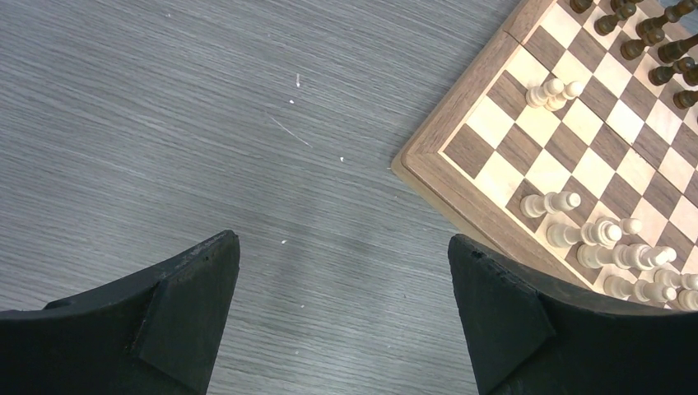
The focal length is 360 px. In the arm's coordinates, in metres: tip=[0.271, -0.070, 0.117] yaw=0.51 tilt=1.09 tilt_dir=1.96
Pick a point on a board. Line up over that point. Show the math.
Board: at (491, 123)
Spot straight below the gripper: (309, 254)
Error right in the image ≈ 0.130 m
Error up in the image ≈ 0.097 m
Image right, in the arm's axes = (cos(yaw), sin(yaw)) = (cos(0.51), sin(0.51)) = (0.873, 0.488)
Image up, in the arm's axes = (-sin(yaw), cos(yaw)) = (-0.488, 0.873)
Move = error right × image right + error up × image up = 0.130 × (0.873, 0.488) + 0.097 × (-0.488, 0.873) = (0.066, 0.148) m
Goal = tip + move = (0.271, -0.070) + (0.066, 0.148) = (0.337, 0.078) m
Distance to move = √(0.066² + 0.148²) = 0.162 m
Lined up already (within 0.02 m)? 0.162 ≥ 0.02, so no
